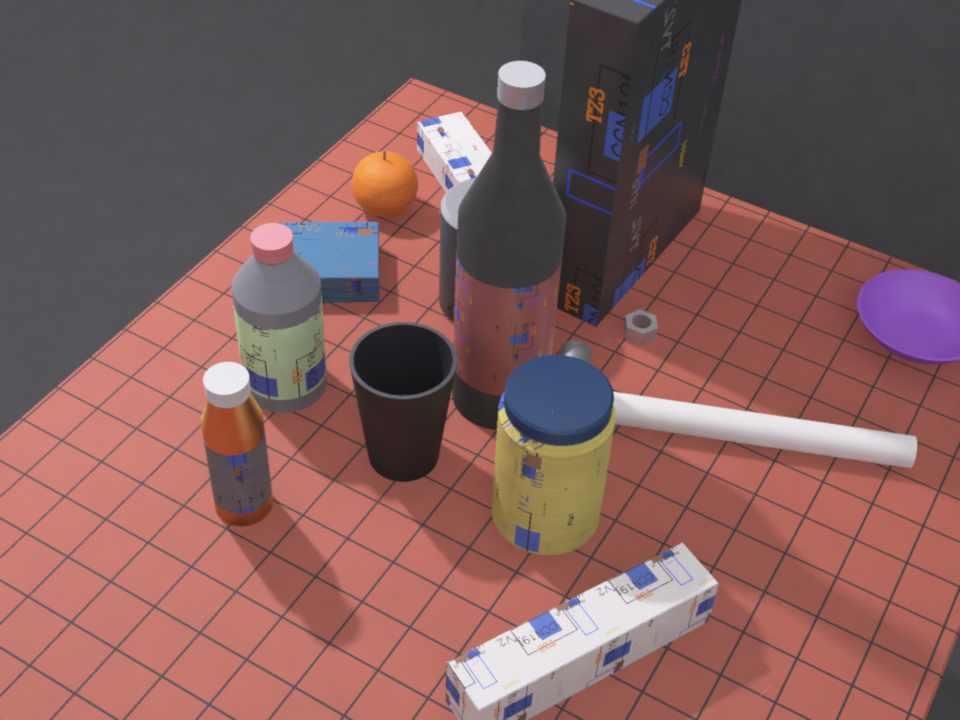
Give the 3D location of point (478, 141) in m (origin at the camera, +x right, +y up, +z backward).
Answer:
(-0.001, 0.205, -1.242)

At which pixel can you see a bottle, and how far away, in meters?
(280, 323), 0.971 meters

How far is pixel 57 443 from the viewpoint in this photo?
39.75 inches

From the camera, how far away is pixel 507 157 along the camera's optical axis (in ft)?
2.877

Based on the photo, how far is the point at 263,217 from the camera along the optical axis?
1206 millimetres

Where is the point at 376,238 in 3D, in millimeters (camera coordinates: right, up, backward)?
(-89, 105, -1146)

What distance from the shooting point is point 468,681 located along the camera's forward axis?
0.826m

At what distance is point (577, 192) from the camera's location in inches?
40.92

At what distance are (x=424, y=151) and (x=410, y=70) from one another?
4.485 feet

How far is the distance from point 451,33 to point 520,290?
1853 millimetres

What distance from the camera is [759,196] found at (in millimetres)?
1565

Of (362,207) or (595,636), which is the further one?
(362,207)

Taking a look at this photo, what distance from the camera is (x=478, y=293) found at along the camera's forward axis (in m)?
0.941

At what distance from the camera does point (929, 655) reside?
0.907m

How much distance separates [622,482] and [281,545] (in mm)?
259

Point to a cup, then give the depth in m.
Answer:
(403, 420), 0.934 m

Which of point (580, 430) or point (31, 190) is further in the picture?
point (31, 190)

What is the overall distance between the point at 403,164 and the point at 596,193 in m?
0.227
